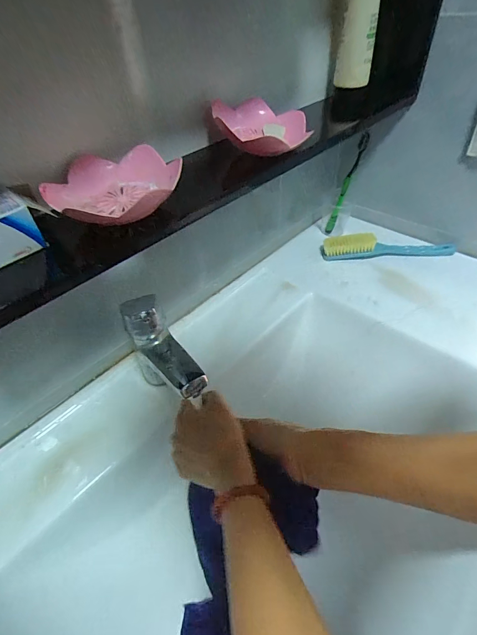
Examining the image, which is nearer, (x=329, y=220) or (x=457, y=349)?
(x=457, y=349)

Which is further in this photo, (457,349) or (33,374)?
(457,349)

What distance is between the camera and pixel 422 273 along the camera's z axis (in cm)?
58.9

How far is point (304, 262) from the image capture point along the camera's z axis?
2.067ft

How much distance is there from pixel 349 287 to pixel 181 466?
0.392 meters

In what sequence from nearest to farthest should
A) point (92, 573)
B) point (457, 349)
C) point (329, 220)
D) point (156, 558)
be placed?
1. point (92, 573)
2. point (156, 558)
3. point (457, 349)
4. point (329, 220)

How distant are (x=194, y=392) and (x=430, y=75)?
0.569 metres

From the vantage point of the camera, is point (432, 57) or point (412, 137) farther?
point (412, 137)

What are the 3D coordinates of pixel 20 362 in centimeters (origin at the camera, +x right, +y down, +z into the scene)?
(-26.3, 5.4, 40.8)

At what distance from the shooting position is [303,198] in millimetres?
680

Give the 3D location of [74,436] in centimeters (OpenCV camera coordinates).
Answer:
(-20.3, 14.8, 42.0)

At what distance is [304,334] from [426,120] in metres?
0.393

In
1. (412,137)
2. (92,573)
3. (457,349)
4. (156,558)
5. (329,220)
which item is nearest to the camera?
(92,573)

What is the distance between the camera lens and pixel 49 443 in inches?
16.27

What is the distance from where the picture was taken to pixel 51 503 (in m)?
0.368

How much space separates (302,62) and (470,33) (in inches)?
8.58

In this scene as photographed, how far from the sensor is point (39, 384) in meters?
0.423

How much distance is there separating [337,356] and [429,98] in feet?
1.378

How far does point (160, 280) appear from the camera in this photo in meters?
0.485

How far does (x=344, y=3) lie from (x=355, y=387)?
517mm

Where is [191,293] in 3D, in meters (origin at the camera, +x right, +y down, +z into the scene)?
(-0.075, -0.038, 0.534)

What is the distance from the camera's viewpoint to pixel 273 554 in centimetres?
25.3

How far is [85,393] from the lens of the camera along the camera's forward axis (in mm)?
451
